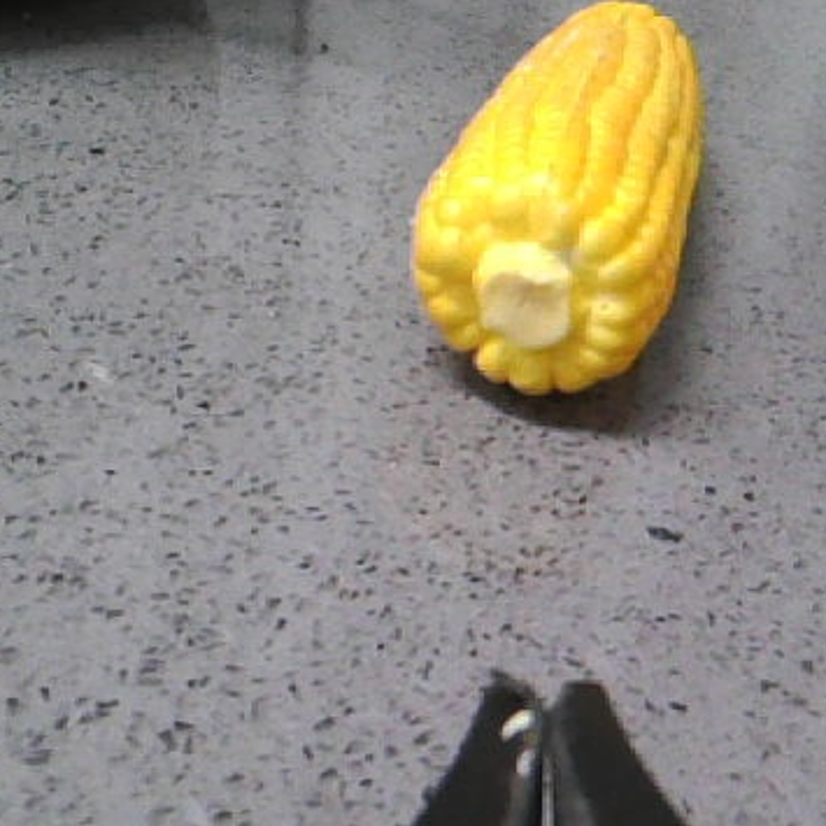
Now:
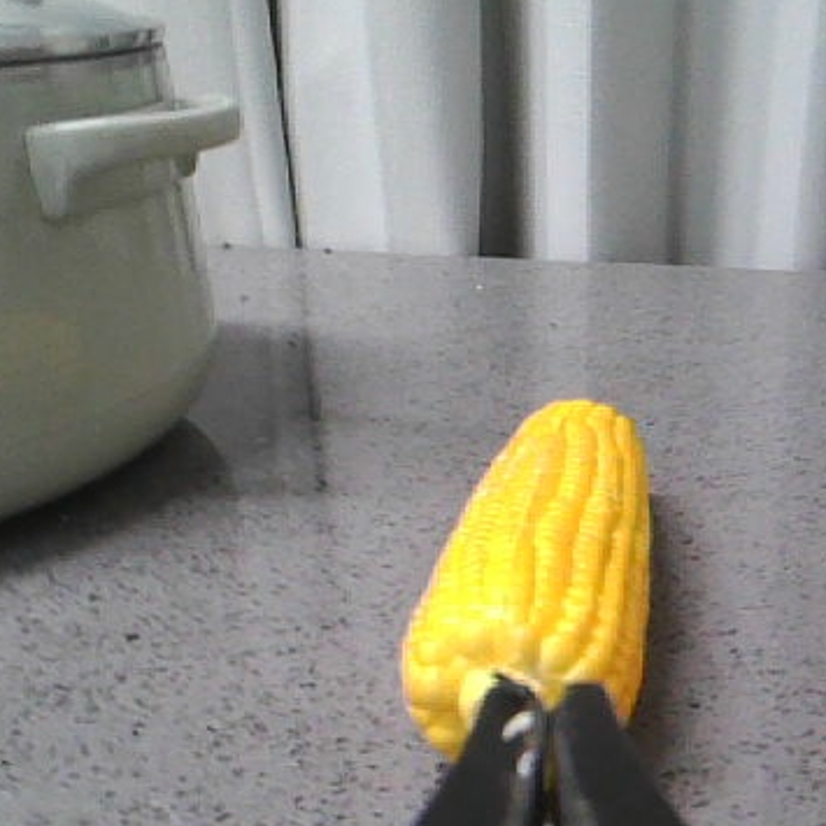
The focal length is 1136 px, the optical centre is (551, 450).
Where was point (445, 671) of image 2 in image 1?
[467, 236]
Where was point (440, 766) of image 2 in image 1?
[432, 351]
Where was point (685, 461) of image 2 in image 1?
[726, 116]
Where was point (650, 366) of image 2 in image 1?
[700, 13]
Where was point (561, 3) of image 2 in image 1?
out of view
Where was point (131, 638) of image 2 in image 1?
[95, 152]
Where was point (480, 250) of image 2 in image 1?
out of view
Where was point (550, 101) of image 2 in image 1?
out of view
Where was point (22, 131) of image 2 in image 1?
out of view
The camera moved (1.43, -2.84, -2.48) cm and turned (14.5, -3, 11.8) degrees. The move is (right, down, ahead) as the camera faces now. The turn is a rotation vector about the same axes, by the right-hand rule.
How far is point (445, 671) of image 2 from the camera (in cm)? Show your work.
Match in image 1: (467, 236)
Lens distortion: small
With the camera's turn undone = (467, 236) rotated by (-14.5, 3, -11.8) degrees = (515, 540)
Disparity in y = 540 - 671 = -131 px
Pixels from centre = 540 - 450 = 90 px
Depth = (focal length * move down - pixels from centre * move ahead) / disparity = (1136 * (-2.84) - 90 * (-2.48)) / (-131) = (-3226.24 - (-223.2)) / (-131) = -3003.04 / (-131) = 22.9 cm
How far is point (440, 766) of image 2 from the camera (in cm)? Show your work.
Match in image 1: (432, 351)
Lens distortion: small
With the camera's turn undone = (432, 351) rotated by (-14.5, 3, -11.8) degrees = (503, 659)
Disparity in y = 659 - 766 = -107 px
Pixels from centre = 659 - 450 = 209 px
Depth = (focal length * move down - pixels from centre * move ahead) / disparity = (1136 * (-2.84) - 209 * (-2.48)) / (-107) = (-3226.24 - (-518.32)) / (-107) = -2707.92 / (-107) = 25.3 cm
